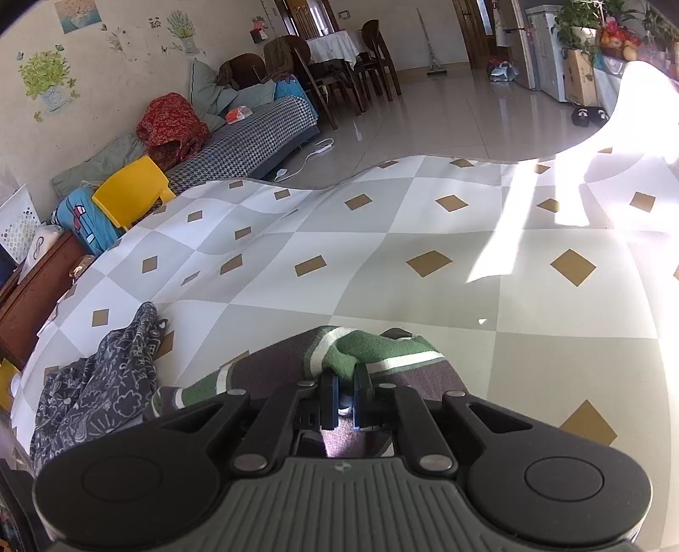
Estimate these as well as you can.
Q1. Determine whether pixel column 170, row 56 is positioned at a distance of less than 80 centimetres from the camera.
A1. Nope.

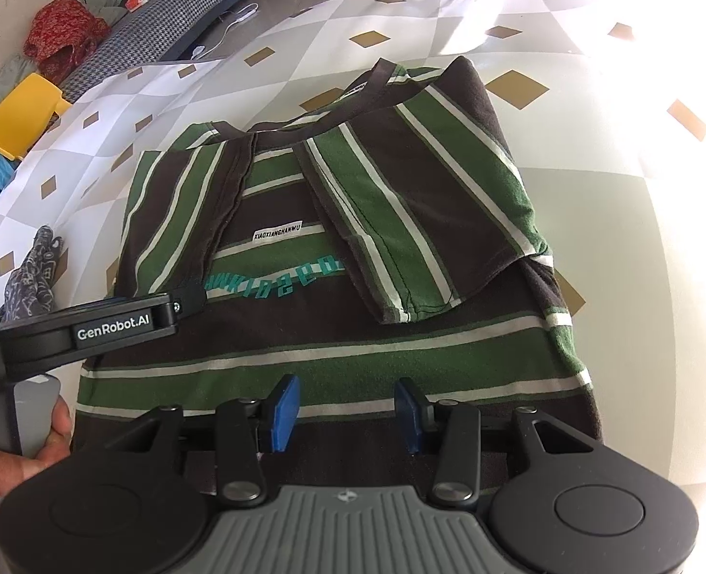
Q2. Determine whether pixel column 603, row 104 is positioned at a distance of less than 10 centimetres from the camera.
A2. Nope.

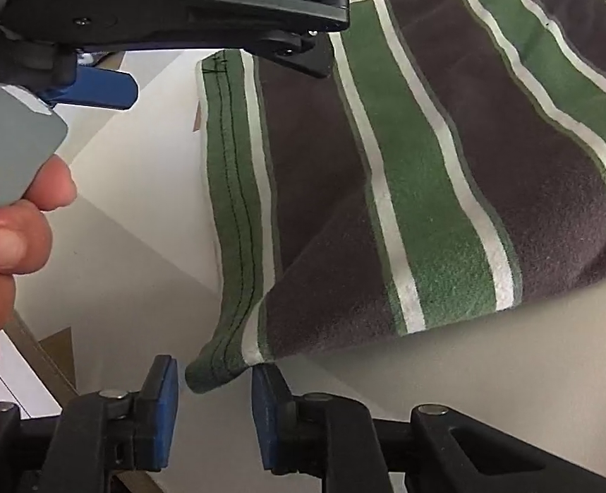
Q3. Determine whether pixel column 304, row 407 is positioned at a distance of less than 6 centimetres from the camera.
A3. Nope.

